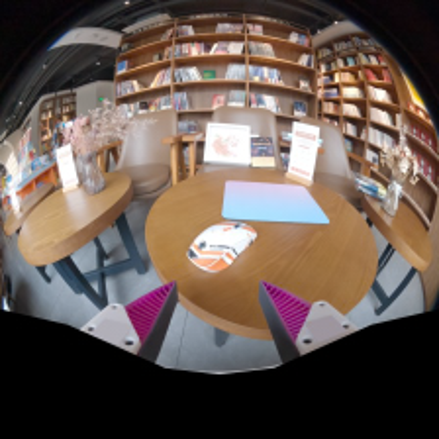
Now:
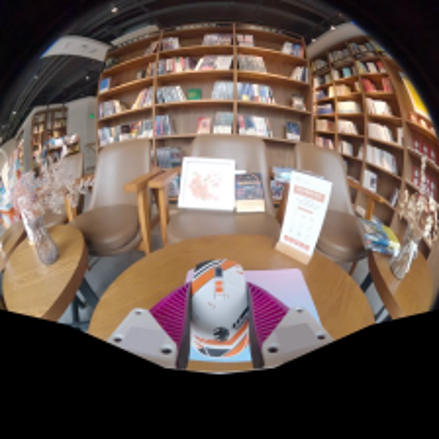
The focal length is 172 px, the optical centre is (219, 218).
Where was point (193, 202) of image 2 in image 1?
[215, 157]
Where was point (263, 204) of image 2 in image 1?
[274, 161]
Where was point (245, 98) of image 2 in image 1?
[256, 79]
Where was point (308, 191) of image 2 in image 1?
[305, 133]
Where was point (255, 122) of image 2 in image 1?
[265, 100]
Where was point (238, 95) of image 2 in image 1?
[249, 76]
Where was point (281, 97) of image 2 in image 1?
[288, 79]
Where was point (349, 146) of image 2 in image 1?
[353, 127]
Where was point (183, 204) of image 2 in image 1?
[207, 159]
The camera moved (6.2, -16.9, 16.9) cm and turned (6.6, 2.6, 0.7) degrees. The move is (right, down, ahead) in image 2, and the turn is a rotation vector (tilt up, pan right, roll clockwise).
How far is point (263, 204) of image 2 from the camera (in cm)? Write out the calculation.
In image 1: (274, 161)
Lens distortion: too large to triangulate
Estimated depth ≈ 87.3 cm
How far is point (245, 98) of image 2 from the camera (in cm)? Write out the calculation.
In image 1: (256, 79)
Lens distortion: too large to triangulate
Estimated depth ≈ 141.9 cm
